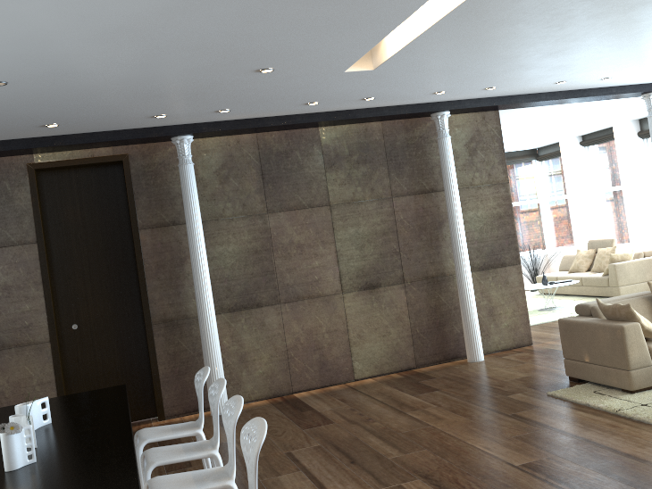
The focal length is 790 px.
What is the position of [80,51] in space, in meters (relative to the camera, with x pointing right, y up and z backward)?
(-1.52, 1.20, -4.97)

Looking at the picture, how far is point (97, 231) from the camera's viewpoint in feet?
28.0

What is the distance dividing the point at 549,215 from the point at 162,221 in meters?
11.3

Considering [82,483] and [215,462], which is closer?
[82,483]

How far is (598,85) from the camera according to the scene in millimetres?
9229

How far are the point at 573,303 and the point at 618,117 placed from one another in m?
3.31

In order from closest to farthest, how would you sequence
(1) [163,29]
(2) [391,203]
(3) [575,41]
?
(1) [163,29], (3) [575,41], (2) [391,203]

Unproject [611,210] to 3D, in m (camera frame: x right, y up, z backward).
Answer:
(5.62, 0.68, -15.30)

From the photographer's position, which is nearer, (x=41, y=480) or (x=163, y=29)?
(x=41, y=480)

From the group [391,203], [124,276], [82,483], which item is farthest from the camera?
[391,203]

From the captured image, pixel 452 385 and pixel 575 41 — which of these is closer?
pixel 575 41

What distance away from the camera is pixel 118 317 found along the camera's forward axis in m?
8.55

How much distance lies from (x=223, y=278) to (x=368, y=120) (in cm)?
239

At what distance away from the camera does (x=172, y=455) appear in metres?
4.97

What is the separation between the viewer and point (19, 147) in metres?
7.72

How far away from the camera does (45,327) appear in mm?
8142

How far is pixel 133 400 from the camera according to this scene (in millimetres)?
8572

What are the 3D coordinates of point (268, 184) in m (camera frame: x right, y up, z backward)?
(-0.63, 0.67, -8.77)

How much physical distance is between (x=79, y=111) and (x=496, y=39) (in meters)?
3.54

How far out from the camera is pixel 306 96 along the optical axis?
7501 mm

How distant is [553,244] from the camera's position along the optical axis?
17.5 metres

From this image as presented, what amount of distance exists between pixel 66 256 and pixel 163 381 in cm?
165

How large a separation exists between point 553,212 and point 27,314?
40.5 ft
